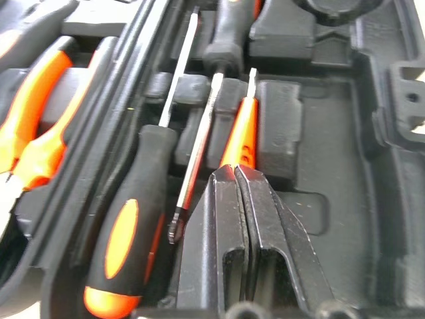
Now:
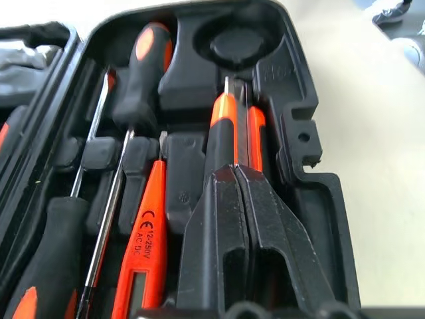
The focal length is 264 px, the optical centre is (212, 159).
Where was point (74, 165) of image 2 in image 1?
[162, 97]
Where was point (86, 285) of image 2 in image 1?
[179, 206]
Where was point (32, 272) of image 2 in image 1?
[129, 187]
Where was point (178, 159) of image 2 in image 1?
[272, 104]
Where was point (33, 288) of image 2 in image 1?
[133, 200]
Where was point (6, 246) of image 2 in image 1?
[105, 161]
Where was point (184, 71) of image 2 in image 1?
[278, 18]
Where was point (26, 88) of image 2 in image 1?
[115, 19]
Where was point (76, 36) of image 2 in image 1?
out of view
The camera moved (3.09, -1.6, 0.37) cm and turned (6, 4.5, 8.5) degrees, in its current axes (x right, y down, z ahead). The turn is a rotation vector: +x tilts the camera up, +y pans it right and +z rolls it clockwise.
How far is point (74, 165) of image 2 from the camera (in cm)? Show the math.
Same point in image 1: (162, 97)
Lens distortion: small
Corrected for the turn = (162, 97) rotated by (-6, -4.5, -8.5) degrees = (135, 134)
Disparity in x = 135 - 74 = 61 px
Pixels from centre = 135 - 212 = -77 px
Depth = (focal length · move right - pixels from centre · move ahead) / disparity = (264 · 3.09 - (-77) · 0.37) / 61 = (815.76 - (-28.49)) / 61 = 844.25 / 61 = 13.8 cm
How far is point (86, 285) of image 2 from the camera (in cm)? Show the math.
Same point in image 1: (179, 206)
Lens distortion: small
Corrected for the turn = (179, 206) rotated by (-6, -4.5, -8.5) degrees = (166, 242)
Disparity in x = 166 - 86 = 80 px
Pixels from centre = 166 - 212 = -46 px
Depth = (focal length · move right - pixels from centre · move ahead) / disparity = (264 · 3.09 - (-46) · 0.37) / 80 = (815.76 - (-17.02)) / 80 = 832.78 / 80 = 10.4 cm
